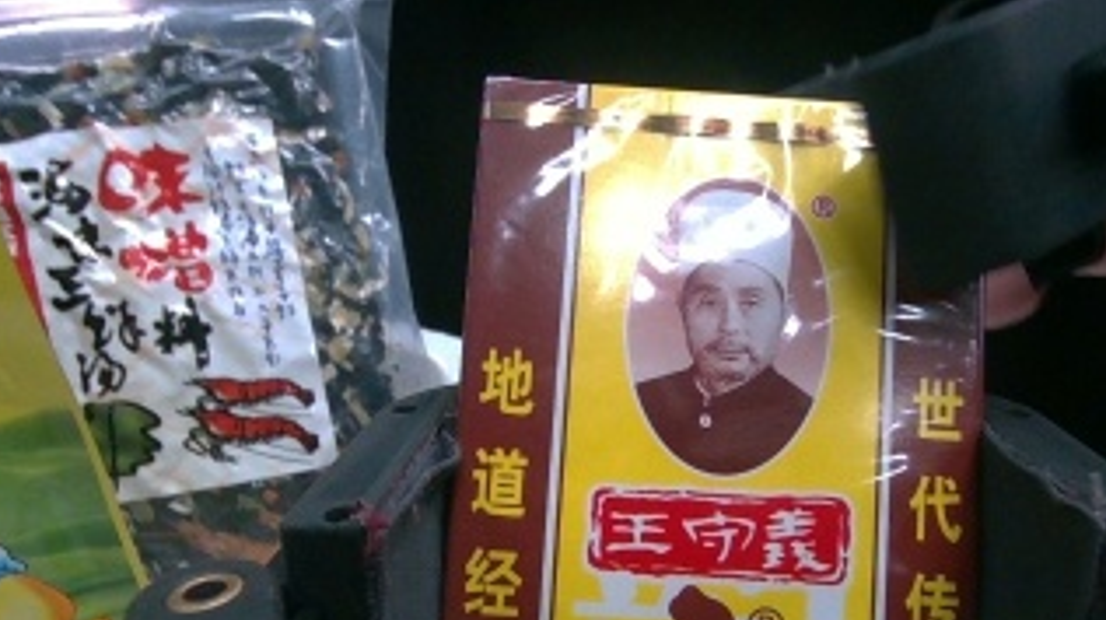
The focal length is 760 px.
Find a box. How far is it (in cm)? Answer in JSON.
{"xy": [701, 506], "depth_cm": 7.4}
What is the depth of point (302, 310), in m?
0.258
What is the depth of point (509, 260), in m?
0.078
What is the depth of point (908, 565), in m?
0.074
